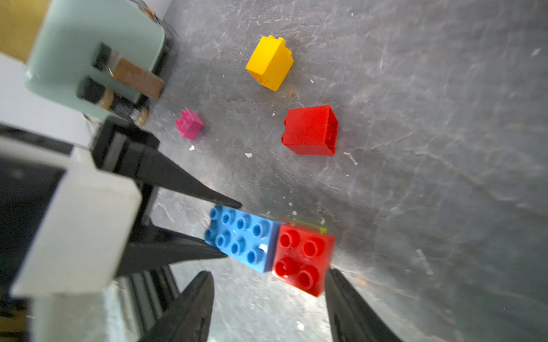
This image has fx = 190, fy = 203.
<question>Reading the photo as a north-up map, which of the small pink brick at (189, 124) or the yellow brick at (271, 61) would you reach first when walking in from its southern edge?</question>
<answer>the small pink brick</answer>
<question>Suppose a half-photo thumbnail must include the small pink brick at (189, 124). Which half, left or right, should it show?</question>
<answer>left</answer>
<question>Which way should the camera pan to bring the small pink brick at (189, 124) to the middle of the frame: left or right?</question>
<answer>left</answer>
